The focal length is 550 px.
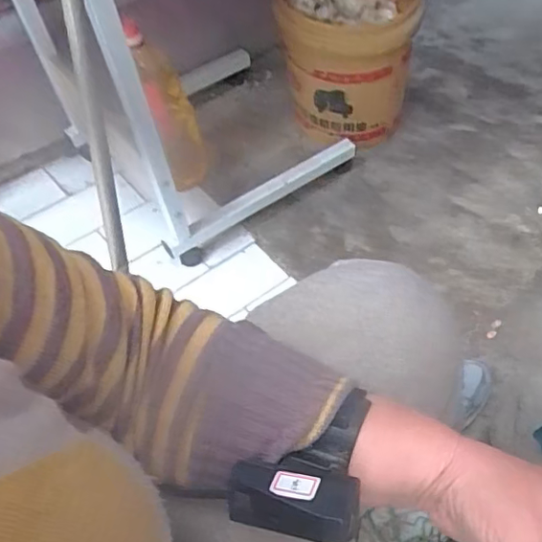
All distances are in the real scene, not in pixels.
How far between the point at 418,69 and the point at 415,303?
102.9 cm

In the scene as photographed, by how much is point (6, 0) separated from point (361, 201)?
1.990ft

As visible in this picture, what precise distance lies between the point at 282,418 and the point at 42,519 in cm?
13.5

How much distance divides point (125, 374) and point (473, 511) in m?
0.20

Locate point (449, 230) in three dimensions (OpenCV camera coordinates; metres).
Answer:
(0.335, -0.068, 1.019)

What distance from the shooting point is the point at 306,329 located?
0.39 meters

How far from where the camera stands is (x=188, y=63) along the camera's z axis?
123.4 cm

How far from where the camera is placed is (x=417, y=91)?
4.080 ft

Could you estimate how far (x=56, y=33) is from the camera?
1057 mm

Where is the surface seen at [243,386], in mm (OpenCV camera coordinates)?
(-13, 66, 308)

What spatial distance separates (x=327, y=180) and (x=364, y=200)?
0.277 ft

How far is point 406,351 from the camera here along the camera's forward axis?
382mm

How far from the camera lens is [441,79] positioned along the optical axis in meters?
1.26

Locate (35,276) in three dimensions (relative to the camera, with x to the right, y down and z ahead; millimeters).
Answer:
(-99, 8, 275)

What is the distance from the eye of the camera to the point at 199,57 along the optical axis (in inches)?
48.75

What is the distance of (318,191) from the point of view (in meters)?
1.14

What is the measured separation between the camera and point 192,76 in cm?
125.2
